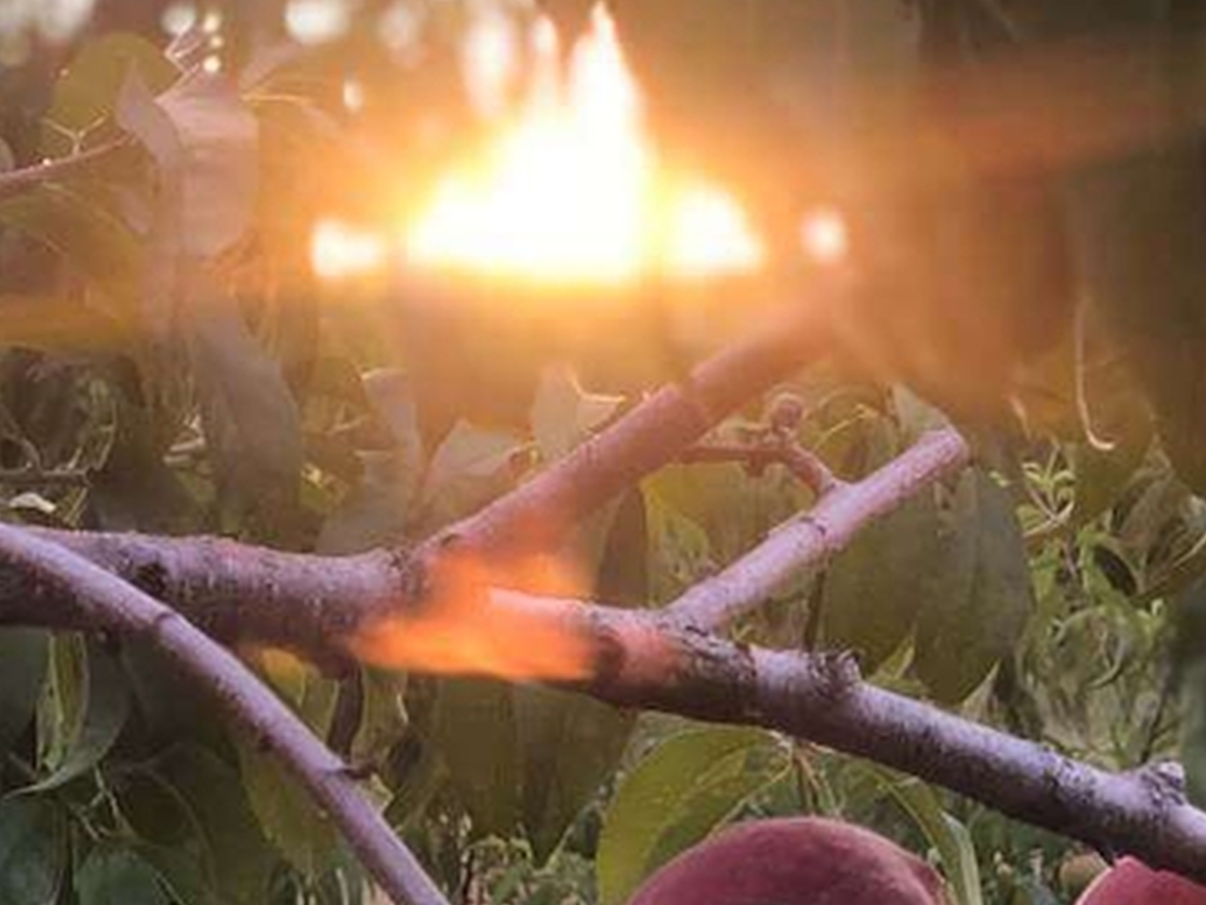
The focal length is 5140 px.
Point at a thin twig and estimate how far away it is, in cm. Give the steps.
Position in the image: (637, 442)
Edges: (438, 548), (823, 319)
Size in pixels = √((823 − 438)² + (548 − 319)²) = 448 px
Physical size ≈ 9.2 cm
Depth = focal length × physical size / size in pixels = 5140 × 9.2 / 448 = 105.6 cm
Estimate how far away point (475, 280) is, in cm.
102.9
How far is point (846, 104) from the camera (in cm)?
81.3
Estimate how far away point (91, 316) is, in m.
1.16
